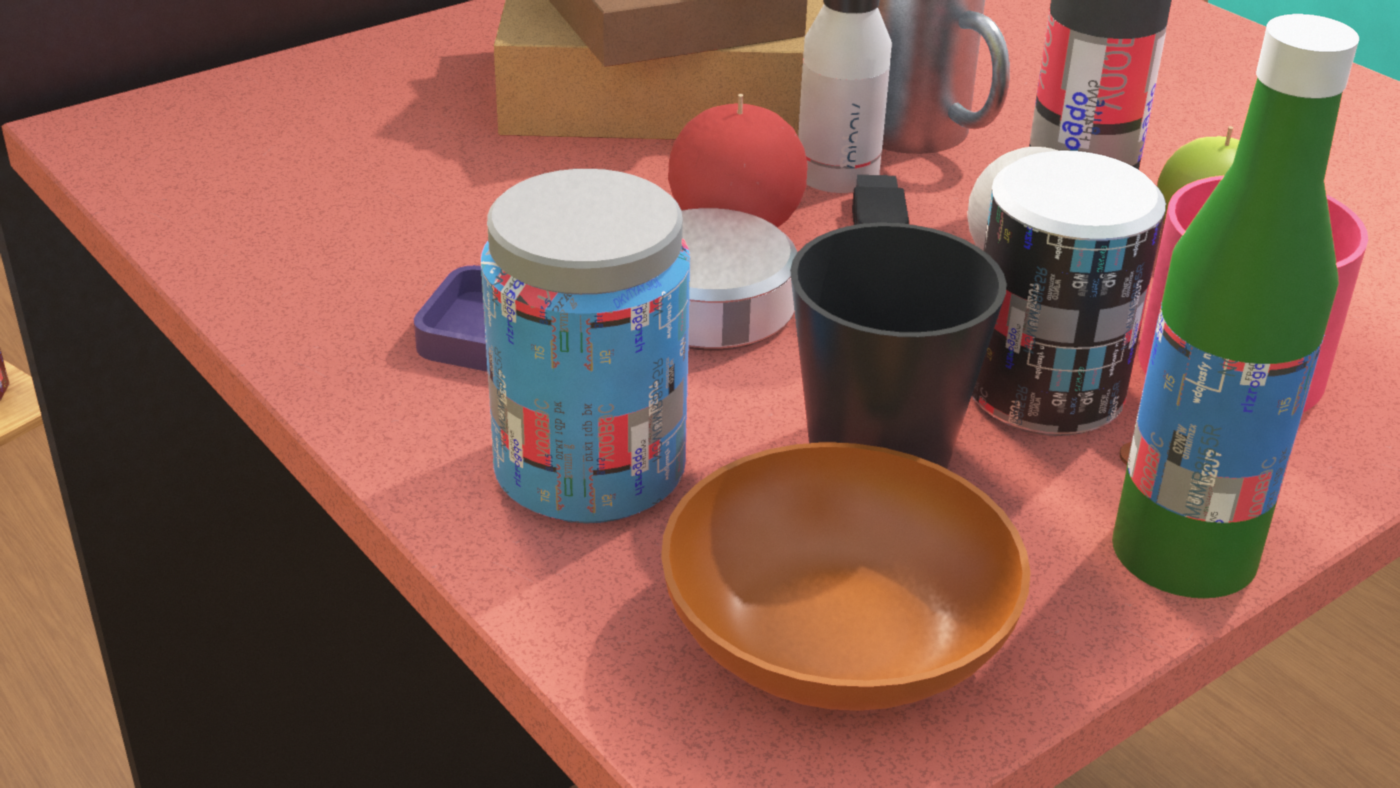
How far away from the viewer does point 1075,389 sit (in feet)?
2.487

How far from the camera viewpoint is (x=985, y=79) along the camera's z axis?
1081 millimetres

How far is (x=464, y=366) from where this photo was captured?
31.94 inches

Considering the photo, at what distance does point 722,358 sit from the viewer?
2.698 ft

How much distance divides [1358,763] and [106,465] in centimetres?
127.0

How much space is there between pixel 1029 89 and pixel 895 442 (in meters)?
0.429

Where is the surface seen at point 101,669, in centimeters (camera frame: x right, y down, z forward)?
(-63.8, 29.3, 182.5)

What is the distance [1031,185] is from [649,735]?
29.3cm

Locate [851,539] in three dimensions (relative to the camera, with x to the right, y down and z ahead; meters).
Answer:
(0.062, 0.060, 0.703)

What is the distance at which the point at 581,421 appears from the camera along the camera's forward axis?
68.2 centimetres

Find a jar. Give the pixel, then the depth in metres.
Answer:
(587, 343), 0.660 metres

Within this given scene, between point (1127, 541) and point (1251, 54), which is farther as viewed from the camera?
point (1251, 54)

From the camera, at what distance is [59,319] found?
1106 millimetres

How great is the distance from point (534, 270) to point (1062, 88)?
358 millimetres

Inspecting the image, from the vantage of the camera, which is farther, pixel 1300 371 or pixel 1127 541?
pixel 1127 541

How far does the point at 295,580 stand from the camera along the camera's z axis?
134.4 centimetres

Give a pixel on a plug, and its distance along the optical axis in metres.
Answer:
(879, 200), 0.918 metres

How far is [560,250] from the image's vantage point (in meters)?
0.651

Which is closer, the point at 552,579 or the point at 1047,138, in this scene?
the point at 552,579
